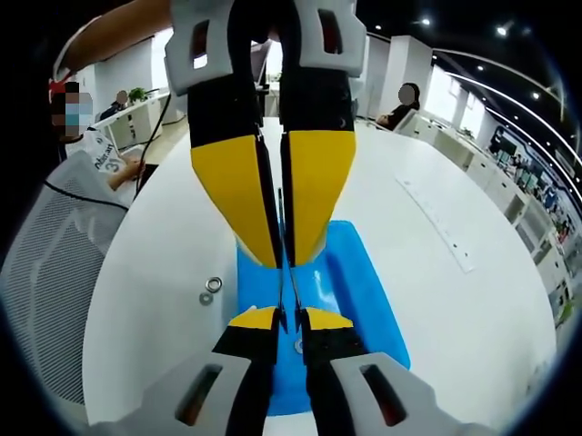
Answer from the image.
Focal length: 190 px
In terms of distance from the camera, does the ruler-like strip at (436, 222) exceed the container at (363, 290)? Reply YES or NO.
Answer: YES.
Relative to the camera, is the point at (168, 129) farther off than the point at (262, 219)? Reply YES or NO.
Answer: YES.
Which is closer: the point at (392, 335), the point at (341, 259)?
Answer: The point at (392, 335).
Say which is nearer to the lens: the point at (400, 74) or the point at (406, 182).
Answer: The point at (406, 182).
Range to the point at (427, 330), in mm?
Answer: About 162 millimeters.
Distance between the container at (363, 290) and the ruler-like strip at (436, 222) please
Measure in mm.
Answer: About 272 millimeters.
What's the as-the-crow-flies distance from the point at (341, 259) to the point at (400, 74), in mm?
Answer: About 4638 millimeters.
